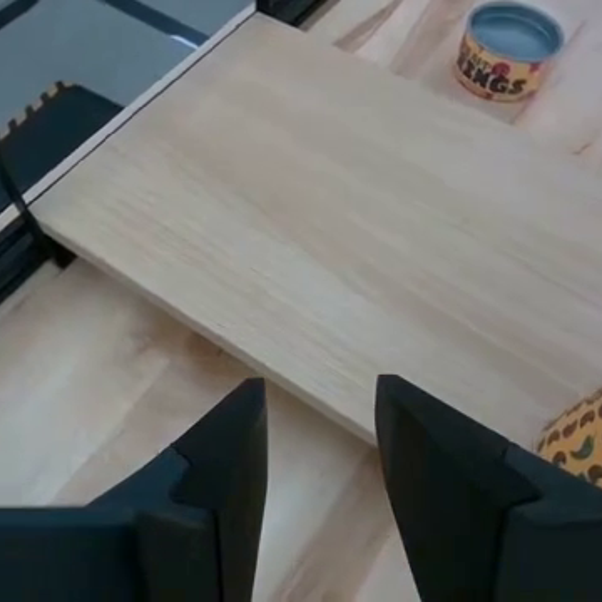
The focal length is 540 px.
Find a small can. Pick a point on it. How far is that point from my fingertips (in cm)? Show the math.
Where the fingertips would meet: pixel (321, 401), depth ≈ 11.0 cm
Small can: pixel (512, 39), depth ≈ 36.9 cm
Forward = object depth − fingertip depth = 36.9 − 11.0 = 25.9 cm
Right of the fingertips ≈ 15.6 cm
Down from the fingertips ≈ -20.3 cm
Straight-line distance = √(forward² + right² + down²) = √(25.9² + 15.6² + (-20.3)²) = 36.4 cm
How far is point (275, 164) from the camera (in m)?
0.28
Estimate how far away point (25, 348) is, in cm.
27.7
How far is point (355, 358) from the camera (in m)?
0.23
